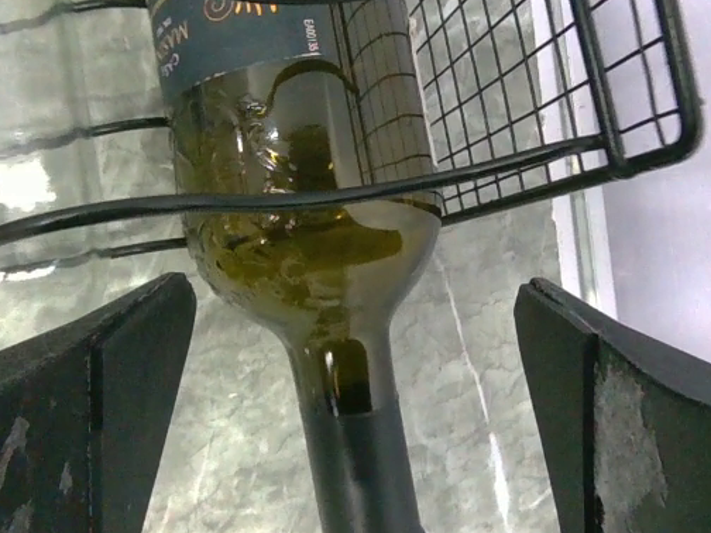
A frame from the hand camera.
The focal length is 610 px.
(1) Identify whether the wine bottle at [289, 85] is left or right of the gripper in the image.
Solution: left
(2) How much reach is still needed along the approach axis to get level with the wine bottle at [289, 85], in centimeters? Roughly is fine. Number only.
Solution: 4
